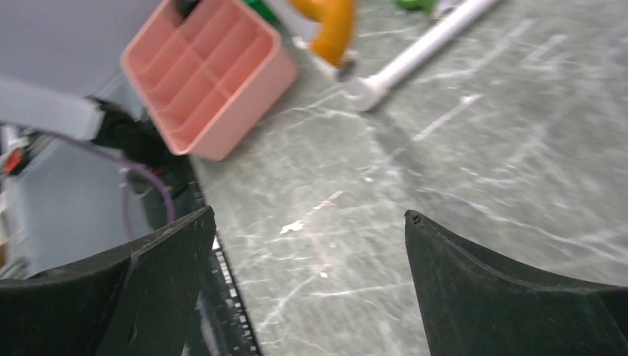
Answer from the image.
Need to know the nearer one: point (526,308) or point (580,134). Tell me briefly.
Out of point (526,308) and point (580,134), closest to the camera is point (526,308).
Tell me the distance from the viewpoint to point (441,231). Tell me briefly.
Measured from the camera, point (441,231) is 11.4 cm away.
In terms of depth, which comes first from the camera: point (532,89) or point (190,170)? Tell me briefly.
From the camera's viewpoint, the closer of point (532,89) and point (190,170) is point (532,89).
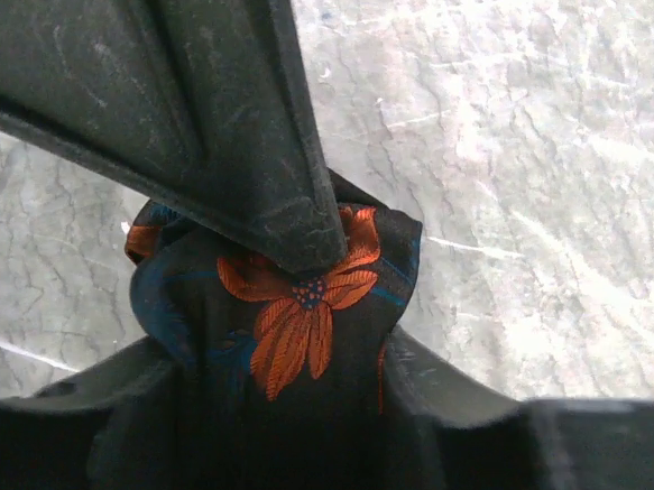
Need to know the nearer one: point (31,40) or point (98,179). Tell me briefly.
Out of point (31,40) and point (98,179), closest to the camera is point (31,40).
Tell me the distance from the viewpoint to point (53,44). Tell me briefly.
Measured from the camera, point (53,44) is 7.6 cm away.
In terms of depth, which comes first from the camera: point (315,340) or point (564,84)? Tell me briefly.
From the camera's viewpoint, the closer of point (315,340) and point (564,84) is point (315,340).
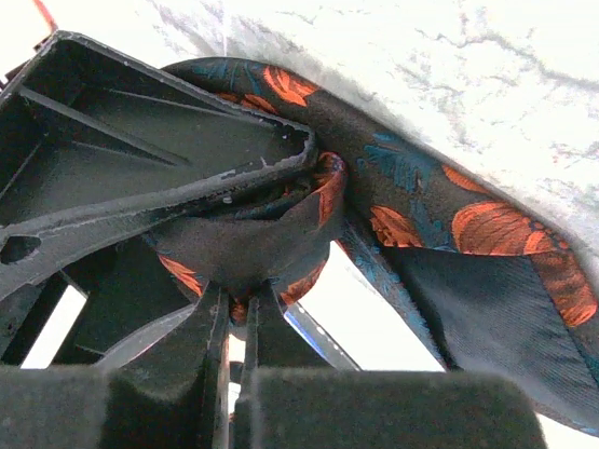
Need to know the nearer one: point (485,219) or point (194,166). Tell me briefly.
Out of point (485,219) and point (194,166), closest to the camera is point (485,219).
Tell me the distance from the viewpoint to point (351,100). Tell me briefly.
Measured from the camera, point (351,100) is 11.2 cm away.
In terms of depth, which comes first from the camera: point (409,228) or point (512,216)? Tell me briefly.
From the camera's viewpoint, the closer of point (409,228) and point (512,216) is point (512,216).
